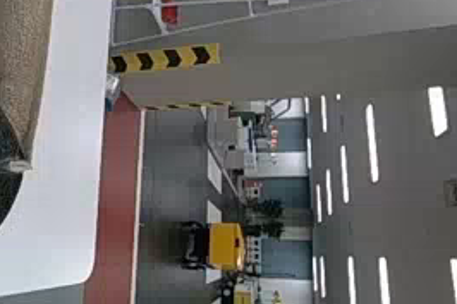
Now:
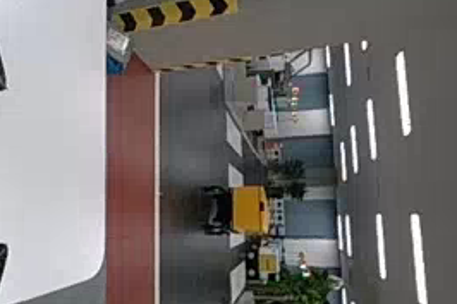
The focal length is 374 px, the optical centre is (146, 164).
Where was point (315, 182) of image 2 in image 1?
[292, 222]
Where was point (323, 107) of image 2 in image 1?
[301, 150]
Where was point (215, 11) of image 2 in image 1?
[199, 60]
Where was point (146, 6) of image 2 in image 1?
[137, 51]
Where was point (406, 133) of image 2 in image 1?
[374, 180]
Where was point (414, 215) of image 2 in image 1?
[382, 259]
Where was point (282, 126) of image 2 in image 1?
[262, 166]
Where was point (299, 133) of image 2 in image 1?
[278, 173]
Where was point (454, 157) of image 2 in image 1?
[416, 205]
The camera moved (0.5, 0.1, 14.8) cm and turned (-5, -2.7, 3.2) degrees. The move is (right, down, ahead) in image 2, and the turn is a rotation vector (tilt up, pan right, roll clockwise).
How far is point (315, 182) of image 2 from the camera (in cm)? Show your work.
Same point in image 1: (292, 222)
Lens distortion: small
Corrected for the turn = (292, 222) rotated by (5, 2.7, -3.2) degrees = (313, 181)
Parallax in x = 313 - 315 = -2 px, too small to triangulate
Depth ≈ 1334.1 cm
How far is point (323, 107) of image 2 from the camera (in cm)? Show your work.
Same point in image 1: (301, 150)
Lens distortion: small
Corrected for the turn = (301, 150) rotated by (5, 2.7, -3.2) degrees = (321, 107)
Parallax in x = 321 - 323 = -2 px, too small to triangulate
Depth ≈ 1292.7 cm
